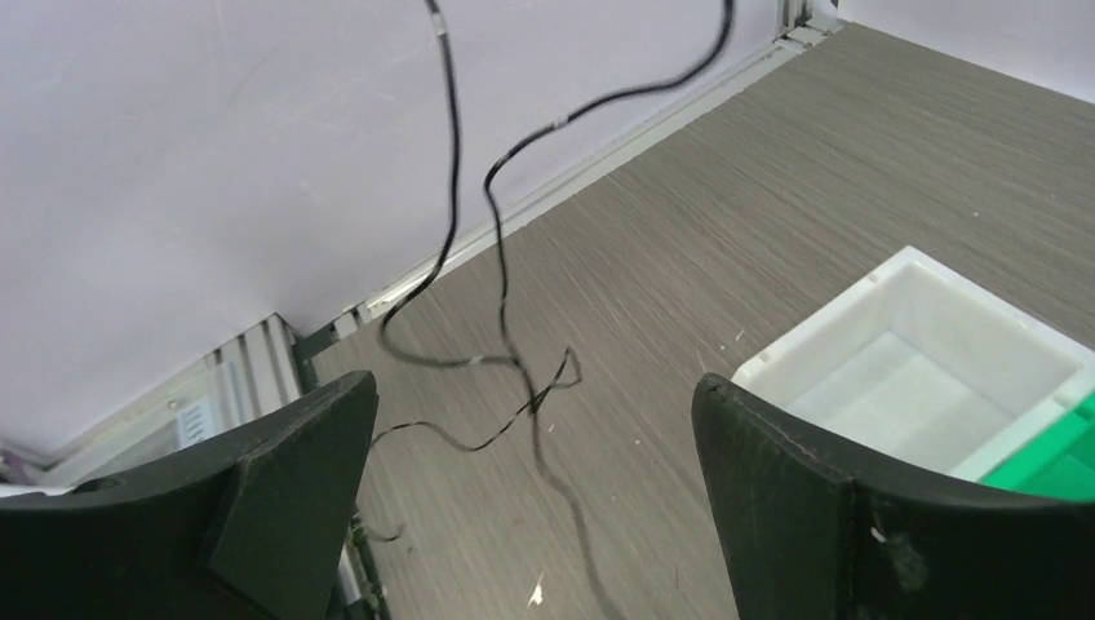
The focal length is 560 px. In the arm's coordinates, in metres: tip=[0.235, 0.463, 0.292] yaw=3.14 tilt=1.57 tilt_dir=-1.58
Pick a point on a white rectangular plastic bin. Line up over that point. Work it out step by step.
White rectangular plastic bin: pixel (918, 367)
Going straight down, the gripper lands at: (655, 612)
Gap right in the picture ≈ 0.204 m
Gap up in the picture ≈ 0.137 m
Picture right, in the arm's axes = (cos(yaw), sin(yaw)) = (cos(3.14), sin(3.14)) = (-1.000, 0.002)
Picture up, in the arm's axes = (-sin(yaw), cos(yaw)) = (-0.002, -1.000)
Move = gap right · picture right + gap up · picture up = 0.204 · (-1.000, 0.002) + 0.137 · (-0.002, -1.000) = (-0.204, -0.137) m
Goal = tip + move = (0.235, 0.463) + (-0.204, -0.137) = (0.031, 0.326) m
Length of the move = √((-0.204)² + (-0.137)²) = 0.246 m
Lined up already (within 0.02 m)? 0.246 ≥ 0.02, so no
